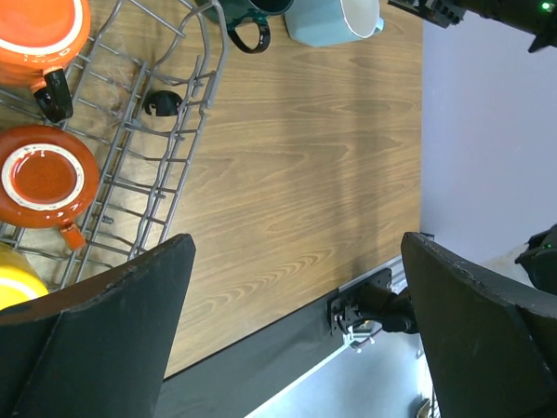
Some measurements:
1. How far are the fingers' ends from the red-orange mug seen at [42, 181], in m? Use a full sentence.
The separation between the fingertips and the red-orange mug seen at [42, 181] measures 0.225 metres.
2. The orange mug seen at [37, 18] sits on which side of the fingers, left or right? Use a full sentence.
For alignment with the orange mug seen at [37, 18], the direction of travel is left.
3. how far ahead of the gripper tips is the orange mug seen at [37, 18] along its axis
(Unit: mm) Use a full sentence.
The along-axis distance from the fingertips to the orange mug seen at [37, 18] works out to 161 millimetres.
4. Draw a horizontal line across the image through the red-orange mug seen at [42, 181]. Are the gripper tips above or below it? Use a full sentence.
In the image, the gripper tips are below the red-orange mug seen at [42, 181].
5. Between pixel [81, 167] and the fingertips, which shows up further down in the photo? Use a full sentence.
In the photo, the fingertips appear further down.
